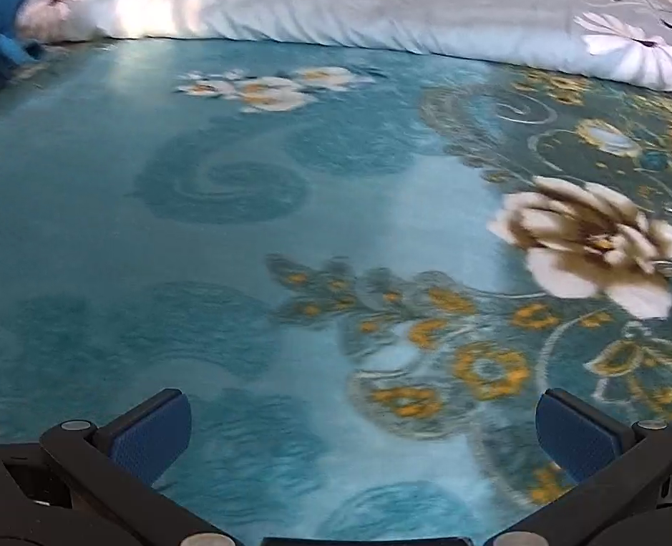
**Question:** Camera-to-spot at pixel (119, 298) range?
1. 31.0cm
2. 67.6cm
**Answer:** 1. 31.0cm

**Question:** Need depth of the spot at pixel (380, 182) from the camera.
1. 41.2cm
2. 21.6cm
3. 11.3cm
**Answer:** 1. 41.2cm

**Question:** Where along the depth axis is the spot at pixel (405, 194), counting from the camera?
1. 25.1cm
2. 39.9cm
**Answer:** 2. 39.9cm

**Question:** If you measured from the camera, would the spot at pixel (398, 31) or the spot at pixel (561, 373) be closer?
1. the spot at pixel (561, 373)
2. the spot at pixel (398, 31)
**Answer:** 1. the spot at pixel (561, 373)

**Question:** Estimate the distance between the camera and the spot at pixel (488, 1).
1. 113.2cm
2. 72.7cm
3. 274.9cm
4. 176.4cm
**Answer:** 2. 72.7cm

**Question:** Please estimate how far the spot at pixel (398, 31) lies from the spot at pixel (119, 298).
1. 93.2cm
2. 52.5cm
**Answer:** 2. 52.5cm

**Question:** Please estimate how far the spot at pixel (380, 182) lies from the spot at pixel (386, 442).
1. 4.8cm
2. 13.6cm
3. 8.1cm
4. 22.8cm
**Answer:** 4. 22.8cm

